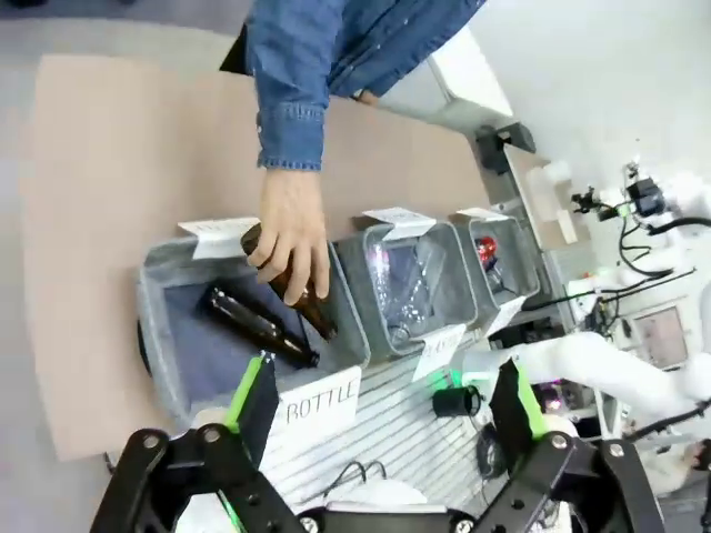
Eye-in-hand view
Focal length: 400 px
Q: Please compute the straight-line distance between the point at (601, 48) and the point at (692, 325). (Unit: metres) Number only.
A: 2.360
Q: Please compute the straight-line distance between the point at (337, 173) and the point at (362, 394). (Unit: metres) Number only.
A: 0.474
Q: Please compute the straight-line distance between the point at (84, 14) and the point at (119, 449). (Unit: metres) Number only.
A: 1.921
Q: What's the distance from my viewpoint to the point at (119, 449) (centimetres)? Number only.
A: 40.7
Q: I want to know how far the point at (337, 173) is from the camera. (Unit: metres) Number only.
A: 0.797
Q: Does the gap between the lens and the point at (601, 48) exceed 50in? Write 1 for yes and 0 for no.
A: 1
